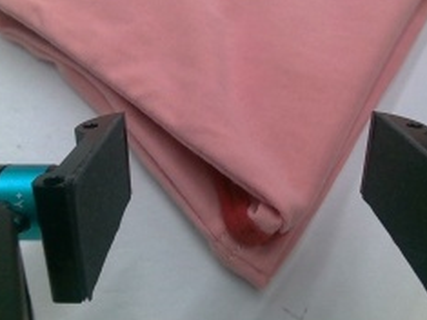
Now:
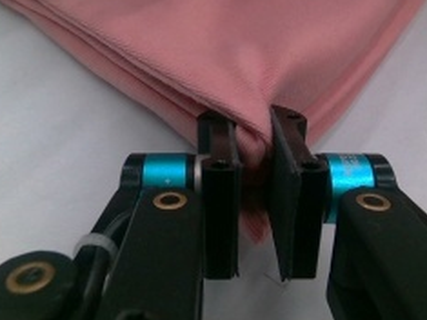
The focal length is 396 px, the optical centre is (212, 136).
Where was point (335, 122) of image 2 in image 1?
[335, 169]
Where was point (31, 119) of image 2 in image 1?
hidden
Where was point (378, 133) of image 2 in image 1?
hidden
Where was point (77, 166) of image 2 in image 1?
hidden
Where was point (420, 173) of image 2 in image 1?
hidden
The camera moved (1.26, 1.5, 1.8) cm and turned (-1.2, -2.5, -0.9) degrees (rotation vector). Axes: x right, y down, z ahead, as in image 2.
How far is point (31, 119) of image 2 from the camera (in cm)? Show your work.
Match in image 1: hidden, so can't triangulate
Depth by eye ≈ 12.9 cm
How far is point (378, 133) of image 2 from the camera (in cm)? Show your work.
Match in image 1: hidden, so can't triangulate
Depth by eye ≈ 12.9 cm
